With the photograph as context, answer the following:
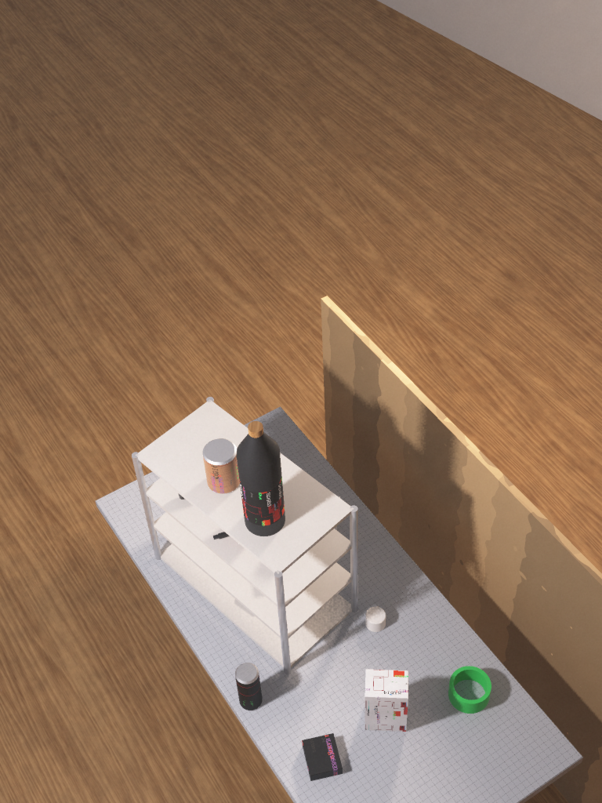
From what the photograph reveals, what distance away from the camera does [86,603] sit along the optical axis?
3.629 meters

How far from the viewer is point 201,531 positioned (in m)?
2.669

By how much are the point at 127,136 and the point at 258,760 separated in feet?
9.935

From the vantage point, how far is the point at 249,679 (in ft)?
8.452

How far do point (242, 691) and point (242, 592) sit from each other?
23.0cm

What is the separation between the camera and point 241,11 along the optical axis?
19.396 ft

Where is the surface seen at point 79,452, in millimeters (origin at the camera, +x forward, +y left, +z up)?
(4032, 766, -178)

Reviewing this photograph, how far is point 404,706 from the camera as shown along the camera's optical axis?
2.534 m

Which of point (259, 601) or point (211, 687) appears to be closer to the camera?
point (259, 601)

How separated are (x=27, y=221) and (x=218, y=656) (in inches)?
105.43

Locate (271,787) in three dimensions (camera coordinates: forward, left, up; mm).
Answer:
(3215, 81, -1064)

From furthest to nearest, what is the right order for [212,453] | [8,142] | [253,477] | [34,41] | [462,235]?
[34,41] > [8,142] > [462,235] > [212,453] > [253,477]

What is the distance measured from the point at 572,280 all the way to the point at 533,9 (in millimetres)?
1418

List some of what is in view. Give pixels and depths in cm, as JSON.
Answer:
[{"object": "box", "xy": [386, 700], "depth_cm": 251.8}, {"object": "cylinder", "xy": [375, 619], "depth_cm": 277.4}]

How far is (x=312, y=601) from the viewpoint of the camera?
2691 millimetres

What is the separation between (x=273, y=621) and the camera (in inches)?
104.69

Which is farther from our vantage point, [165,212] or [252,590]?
[165,212]

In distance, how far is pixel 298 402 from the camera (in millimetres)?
4147
